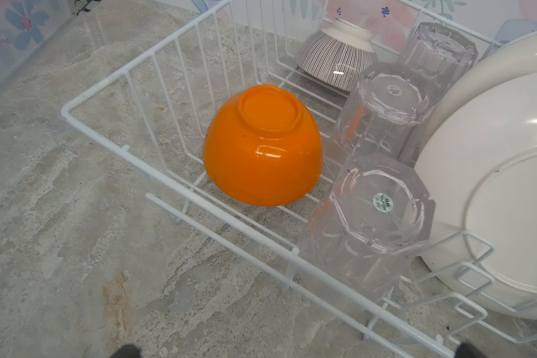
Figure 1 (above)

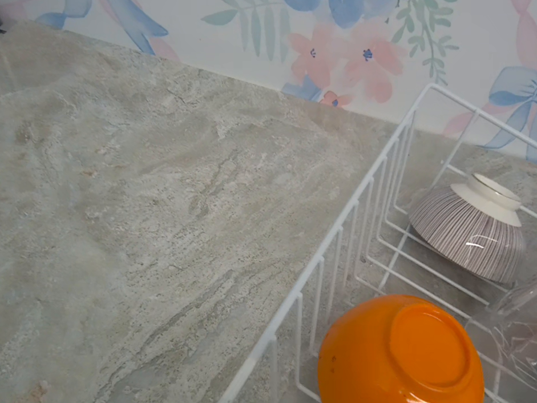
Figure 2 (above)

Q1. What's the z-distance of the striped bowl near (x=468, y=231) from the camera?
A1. It's 33.3 cm away.

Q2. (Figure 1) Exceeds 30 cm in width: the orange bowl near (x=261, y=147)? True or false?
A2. False.

